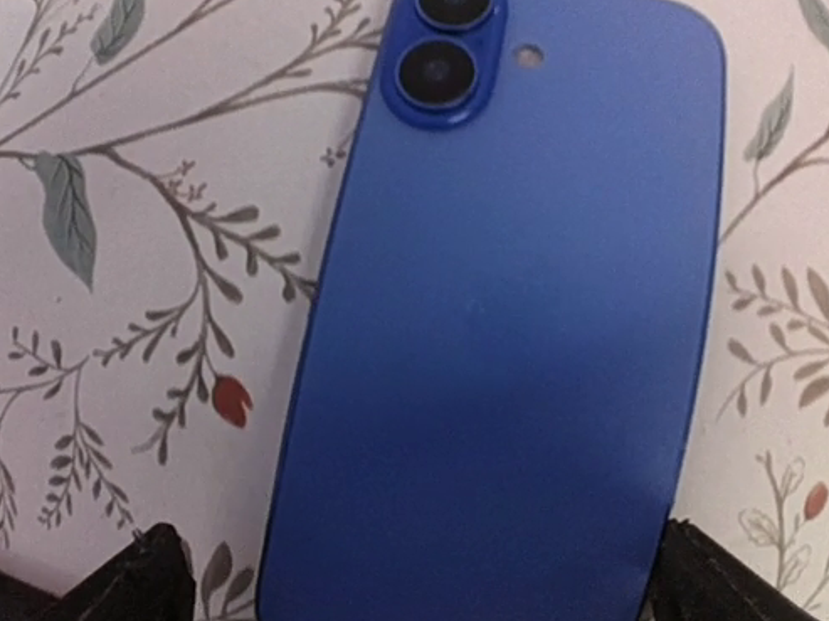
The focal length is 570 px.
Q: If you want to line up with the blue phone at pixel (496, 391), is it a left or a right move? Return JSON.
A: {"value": "right"}
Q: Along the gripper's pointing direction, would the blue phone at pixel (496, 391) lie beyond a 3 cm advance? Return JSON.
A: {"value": false}
